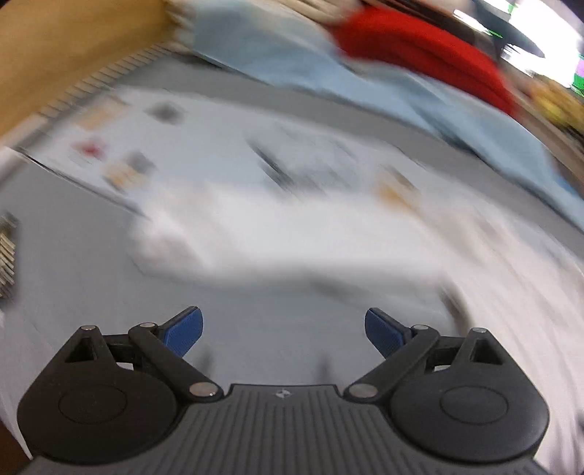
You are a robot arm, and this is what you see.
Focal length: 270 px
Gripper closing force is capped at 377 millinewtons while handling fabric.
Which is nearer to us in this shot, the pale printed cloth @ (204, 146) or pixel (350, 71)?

pale printed cloth @ (204, 146)

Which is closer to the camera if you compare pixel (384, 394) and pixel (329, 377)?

pixel (384, 394)

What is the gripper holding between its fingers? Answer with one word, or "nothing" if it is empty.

Nothing

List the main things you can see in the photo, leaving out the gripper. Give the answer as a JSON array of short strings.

["grey surface", "white cloth", "pale cloth with coloured patches", "light blue cloth", "red cloth", "wooden edge"]

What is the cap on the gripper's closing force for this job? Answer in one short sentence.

The closing force is capped at 377 millinewtons.

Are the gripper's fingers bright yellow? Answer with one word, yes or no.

No

